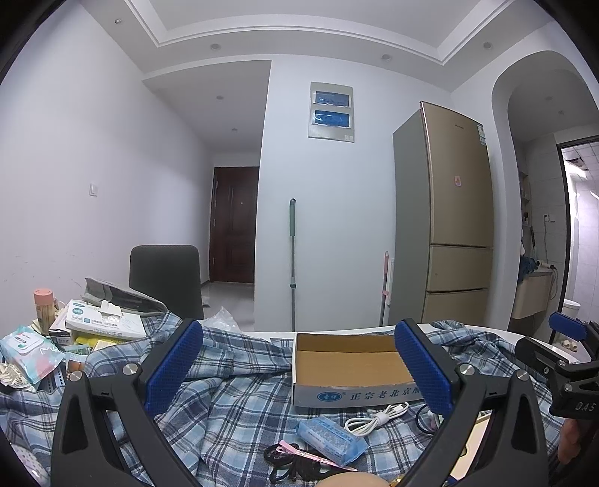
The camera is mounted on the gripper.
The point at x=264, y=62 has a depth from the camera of 142.1cm.
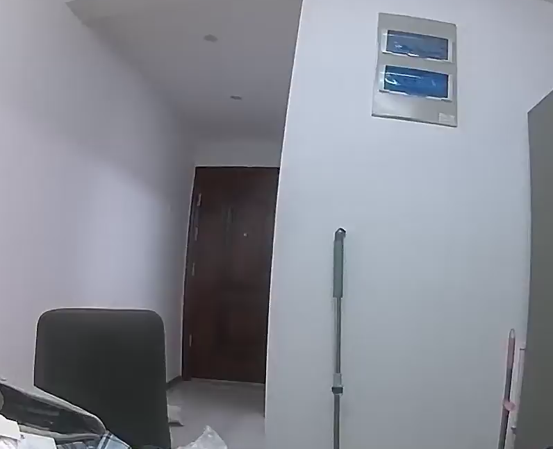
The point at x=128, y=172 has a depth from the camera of 297.9cm.
